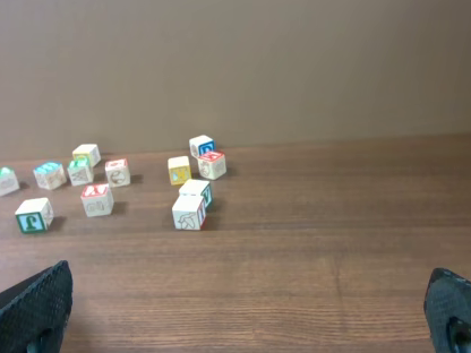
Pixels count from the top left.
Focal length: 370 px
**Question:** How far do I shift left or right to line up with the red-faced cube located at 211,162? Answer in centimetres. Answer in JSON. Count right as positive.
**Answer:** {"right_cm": -5.7}

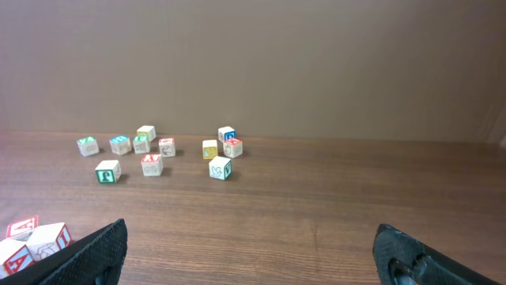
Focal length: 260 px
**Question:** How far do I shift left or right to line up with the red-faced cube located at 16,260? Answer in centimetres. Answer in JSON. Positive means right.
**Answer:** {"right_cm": -25.9}

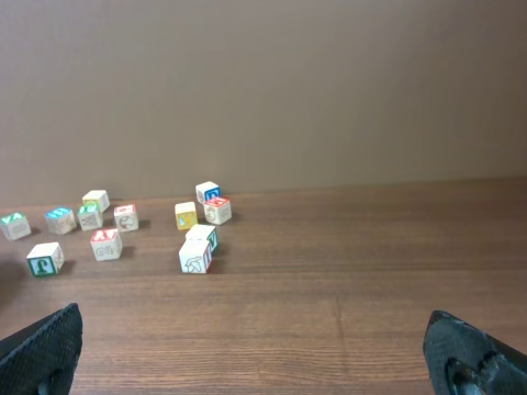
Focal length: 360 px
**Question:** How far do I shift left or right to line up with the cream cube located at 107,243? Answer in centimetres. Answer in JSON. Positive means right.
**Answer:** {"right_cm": -19.3}

